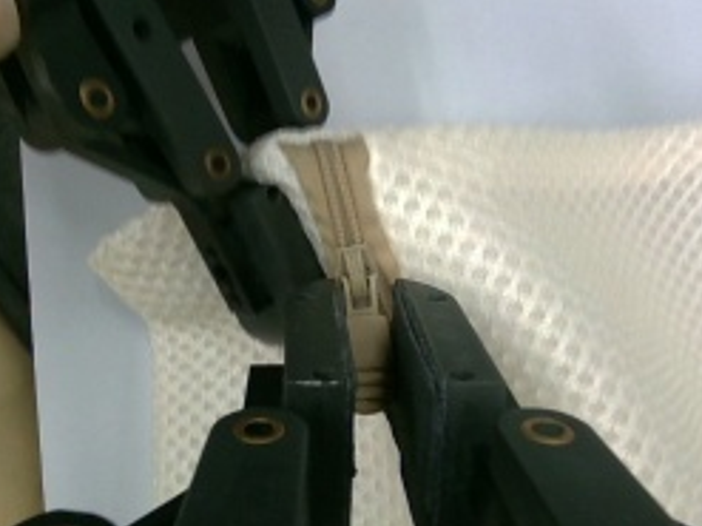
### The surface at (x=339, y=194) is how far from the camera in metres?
0.101 metres.

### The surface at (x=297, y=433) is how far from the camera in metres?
0.067 metres.

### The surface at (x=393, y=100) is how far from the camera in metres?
0.174 metres.

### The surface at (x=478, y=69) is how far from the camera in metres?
0.178 metres.

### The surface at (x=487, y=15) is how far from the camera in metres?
0.183 metres.

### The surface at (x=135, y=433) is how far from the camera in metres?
0.150 metres.

